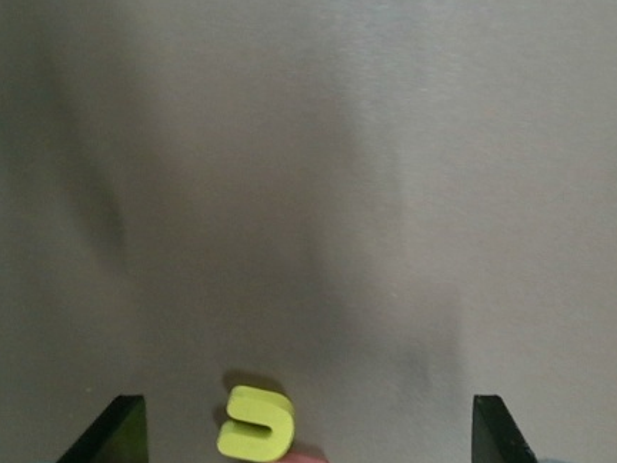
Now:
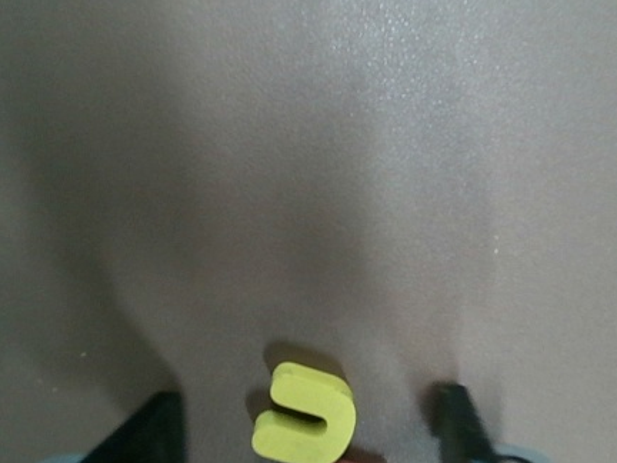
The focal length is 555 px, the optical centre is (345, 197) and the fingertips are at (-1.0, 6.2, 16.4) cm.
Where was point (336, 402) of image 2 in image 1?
[278, 414]
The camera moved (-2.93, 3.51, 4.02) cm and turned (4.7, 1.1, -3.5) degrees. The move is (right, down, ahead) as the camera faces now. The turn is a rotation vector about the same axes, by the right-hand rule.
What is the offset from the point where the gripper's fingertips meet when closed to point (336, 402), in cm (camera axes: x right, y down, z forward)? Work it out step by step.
Same point in image 1: (278, 414)
Lens distortion: small
Without the rotation = (278, 414) rotated by (-4.7, -1.1, 3.5) degrees = (249, 464)
Disparity in x = 249 − 336 = -87 px
Pixels from centre = 249 − 345 = -96 px
Depth = (focal length × move right − pixels from centre × move ahead) ÷ disparity = (555 × (-2.93) − (-96) × 4.02) ÷ (-87) = (-1626.15 − (-385.92)) ÷ (-87) = -1240.23 ÷ (-87) = 14.3 cm
Right of the camera = (x − centre x) × depth ÷ focal length = (336 − 345) × 14.3 ÷ 555 = -0.2 cm
Down from the camera = (y − centre y) × depth ÷ focal length = (402 − 197) × 14.3 ÷ 555 = 5.3 cm
Offset = (right, down, depth) − fingertips = (-0.2, 5.3, 14.3) − (-1.0, 6.2, 16.4) = (0.8, -0.9, -2.1) cm
Is that point where the fingertips would close? maybe
